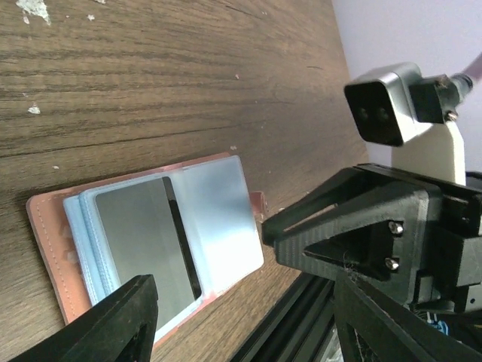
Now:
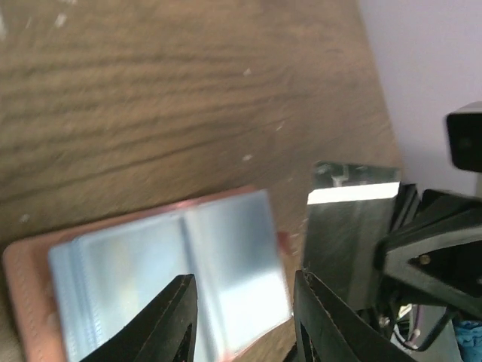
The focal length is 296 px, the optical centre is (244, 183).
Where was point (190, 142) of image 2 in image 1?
[186, 127]
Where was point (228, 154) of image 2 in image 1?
[217, 143]
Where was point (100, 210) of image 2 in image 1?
[113, 172]
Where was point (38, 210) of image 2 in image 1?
[66, 163]
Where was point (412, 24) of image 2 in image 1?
[384, 50]
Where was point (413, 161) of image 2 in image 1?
hidden
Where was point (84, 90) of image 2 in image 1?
[106, 74]
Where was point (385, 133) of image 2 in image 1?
[358, 145]
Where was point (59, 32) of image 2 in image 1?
[89, 27]
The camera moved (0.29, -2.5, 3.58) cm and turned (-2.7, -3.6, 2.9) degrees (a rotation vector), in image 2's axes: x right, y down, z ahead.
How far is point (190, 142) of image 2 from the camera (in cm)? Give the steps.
In image 1: (186, 127)
Lens distortion: small
Corrected for the turn = (186, 127) rotated by (2.7, 3.6, -2.9) degrees = (202, 116)
Parallax in y = 116 - 142 = -26 px
Pixels from centre = 116 - 183 = -67 px
Depth = (focal length * move down - pixels from centre * move ahead) / parallax = (296 * (-2.5) - (-67) * 3.58) / (-26) = (-740 - (-239.86)) / (-26) = -500.14 / (-26) = 19.2 cm
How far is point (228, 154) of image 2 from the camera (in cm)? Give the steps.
In image 1: (217, 143)
Lens distortion: small
Corrected for the turn = (217, 143) rotated by (2.7, 3.6, -2.9) degrees = (233, 130)
Parallax in y = 130 - 154 = -24 px
Pixels from centre = 130 - 183 = -53 px
Depth = (focal length * move down - pixels from centre * move ahead) / parallax = (296 * (-2.5) - (-53) * 3.58) / (-24) = (-740 - (-189.74)) / (-24) = -550.26 / (-24) = 22.9 cm
